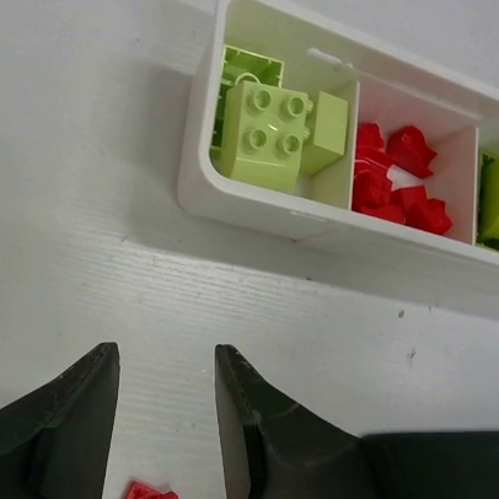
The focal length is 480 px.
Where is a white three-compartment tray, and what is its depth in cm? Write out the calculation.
Location: (392, 89)
Edges: (365, 262), (425, 61)
Apparent size = sqrt((425 - 365)**2 + (262 - 61)**2) = 210 px
True size ~ 10.8 cm
Depth = focal length * true size / apparent size = 480 * 10.8 / 210 = 24.7 cm
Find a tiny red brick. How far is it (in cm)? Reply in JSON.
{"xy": [141, 498], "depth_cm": 23.1}
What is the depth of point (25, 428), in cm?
8.2
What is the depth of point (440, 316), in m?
0.31
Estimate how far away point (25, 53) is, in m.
0.24
